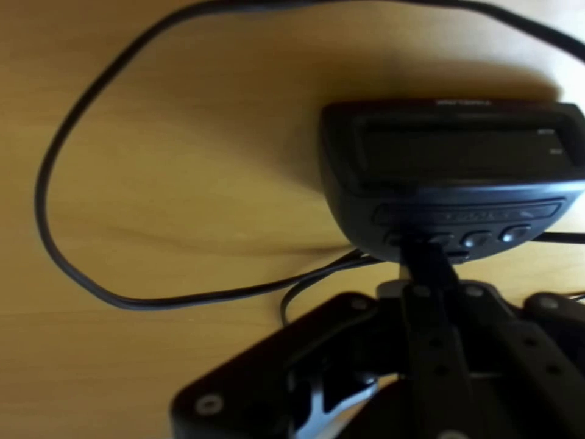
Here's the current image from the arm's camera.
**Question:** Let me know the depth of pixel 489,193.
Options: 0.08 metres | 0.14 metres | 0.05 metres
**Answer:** 0.14 metres

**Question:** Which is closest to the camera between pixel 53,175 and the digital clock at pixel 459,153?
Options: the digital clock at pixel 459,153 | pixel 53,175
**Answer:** the digital clock at pixel 459,153

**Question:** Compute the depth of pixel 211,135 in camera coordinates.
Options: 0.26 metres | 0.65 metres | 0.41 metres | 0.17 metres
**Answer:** 0.17 metres

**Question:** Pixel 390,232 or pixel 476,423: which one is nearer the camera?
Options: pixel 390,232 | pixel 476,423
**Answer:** pixel 476,423

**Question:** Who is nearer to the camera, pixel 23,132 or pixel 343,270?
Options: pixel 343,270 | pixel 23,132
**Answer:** pixel 23,132

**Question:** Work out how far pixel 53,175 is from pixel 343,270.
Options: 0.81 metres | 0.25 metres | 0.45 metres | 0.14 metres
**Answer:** 0.14 metres

